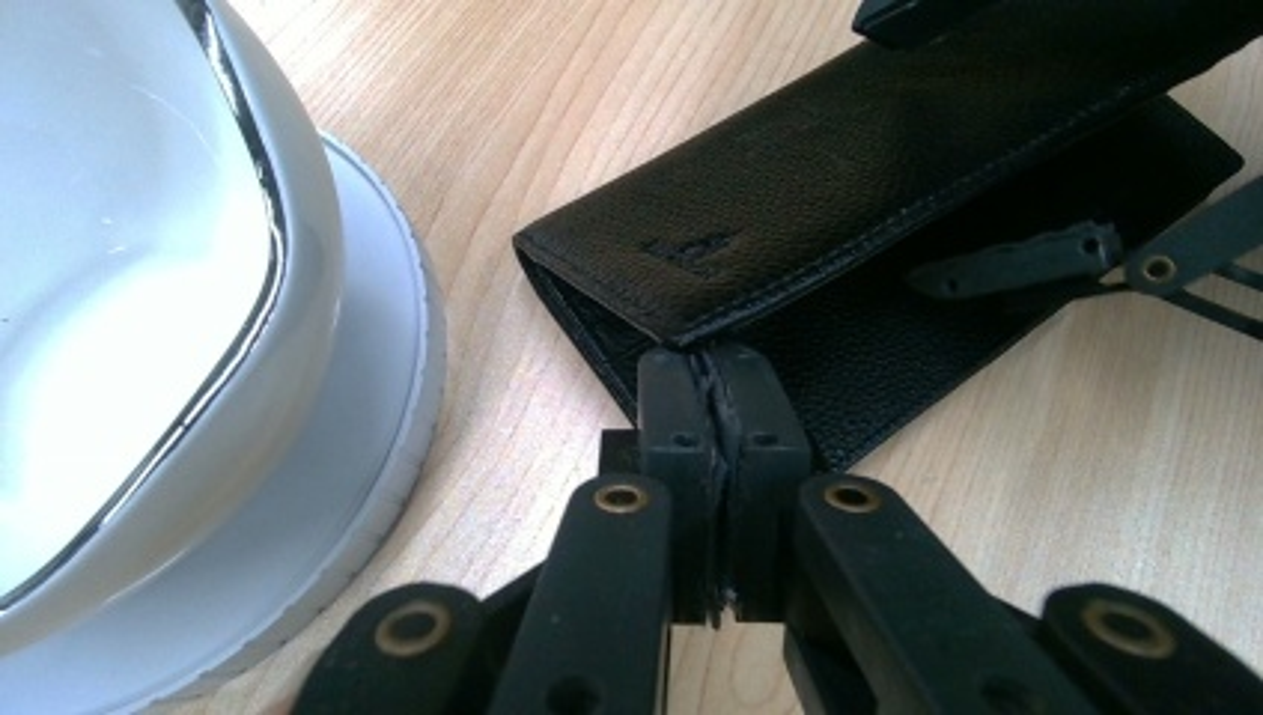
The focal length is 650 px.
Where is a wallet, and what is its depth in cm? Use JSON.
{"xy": [987, 141], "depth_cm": 12.4}
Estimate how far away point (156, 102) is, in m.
0.146
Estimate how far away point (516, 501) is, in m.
0.161
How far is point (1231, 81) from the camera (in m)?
0.209
